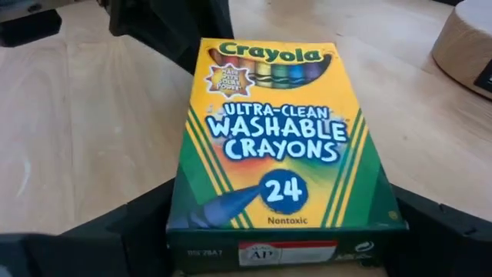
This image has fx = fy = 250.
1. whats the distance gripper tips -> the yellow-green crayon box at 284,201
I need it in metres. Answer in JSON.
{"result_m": 0.036}
